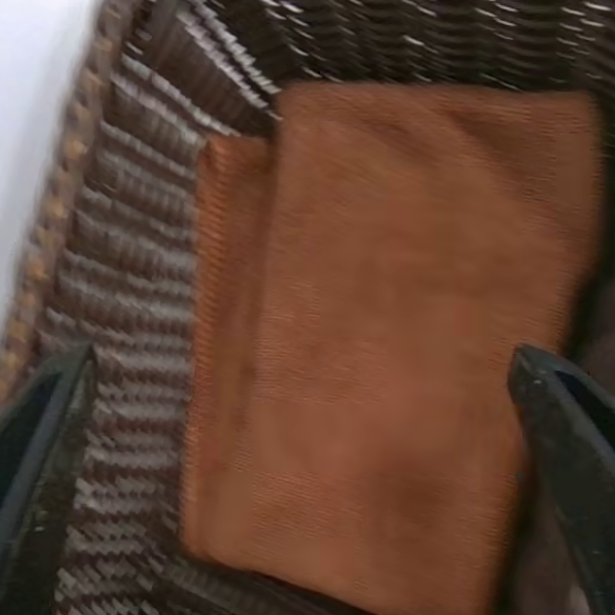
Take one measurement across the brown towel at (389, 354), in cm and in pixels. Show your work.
Real span ≈ 18.1 cm
Endpoints: (376, 612), (404, 88)
Span in the image = sqrt((404 - 376)^2 + (612 - 88)^2) = 525 px
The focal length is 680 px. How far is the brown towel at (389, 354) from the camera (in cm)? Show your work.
Depth = focal length * real span / span in the image = 680 * 18.1 / 525 = 23.4 cm
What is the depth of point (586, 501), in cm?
10.6
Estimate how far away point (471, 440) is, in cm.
22.5
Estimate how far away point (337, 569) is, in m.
0.248
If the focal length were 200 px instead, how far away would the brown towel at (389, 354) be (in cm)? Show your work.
Depth = focal length * real span / span in the image = 200 * 18.1 / 525 = 6.9 cm
